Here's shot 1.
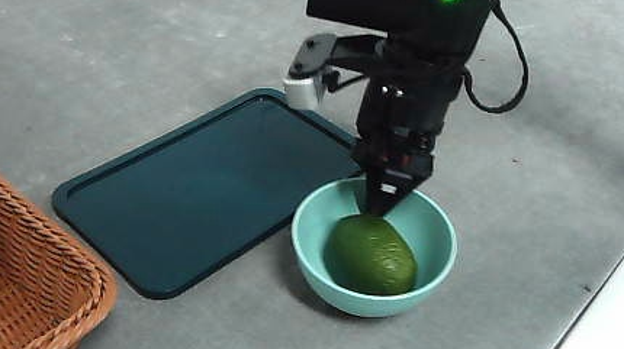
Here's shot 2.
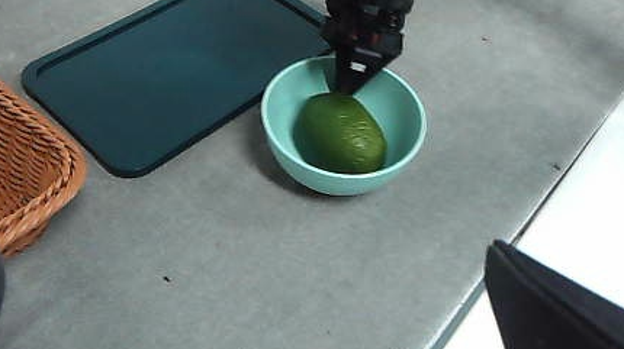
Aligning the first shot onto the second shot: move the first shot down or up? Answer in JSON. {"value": "up"}
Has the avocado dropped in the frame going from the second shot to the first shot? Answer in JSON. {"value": "yes"}
